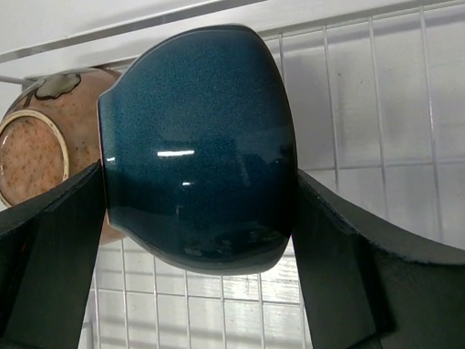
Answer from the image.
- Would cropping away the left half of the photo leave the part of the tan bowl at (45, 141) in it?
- no
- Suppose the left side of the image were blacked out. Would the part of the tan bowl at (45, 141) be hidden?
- yes
